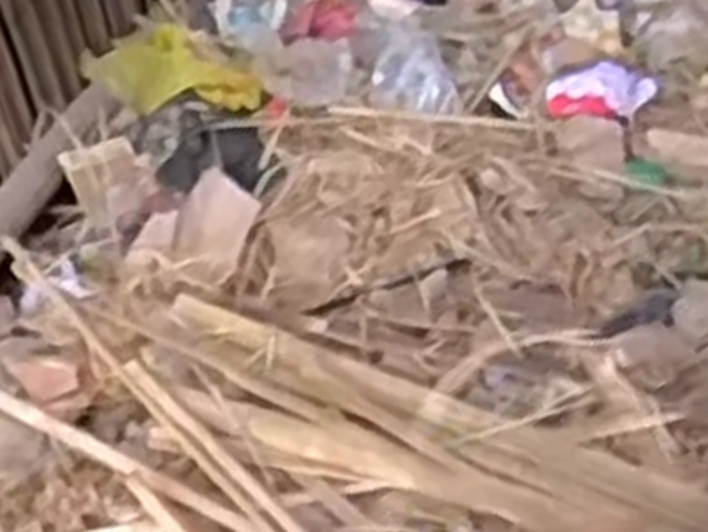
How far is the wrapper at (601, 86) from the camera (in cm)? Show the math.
Endpoints: (545, 88), (657, 92)
True size ≈ 10.9 cm
Size in the image = √((657 − 545)² + (92 − 88)²) = 112 px
Focal length ≈ 1410 px
Depth = focal length × true size / size in the image = 1410 × 10.9 / 112 = 137.2 cm
